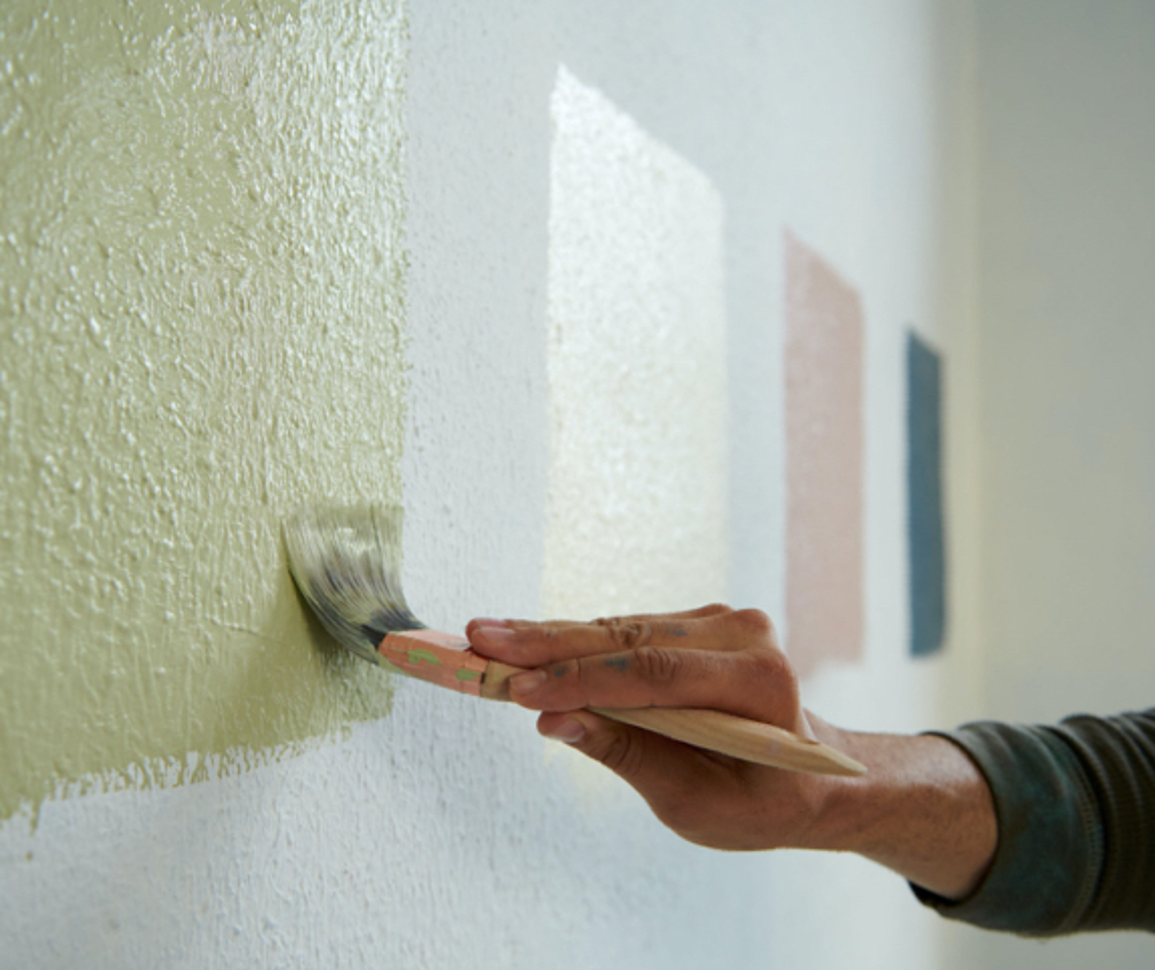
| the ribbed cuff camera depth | 53.1 centimetres |
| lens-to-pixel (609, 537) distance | 51.6 centimetres |
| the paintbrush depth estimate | 35.9 centimetres |
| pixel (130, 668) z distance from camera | 34.2 centimetres |
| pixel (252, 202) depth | 37.3 centimetres |
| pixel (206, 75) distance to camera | 36.1 centimetres |
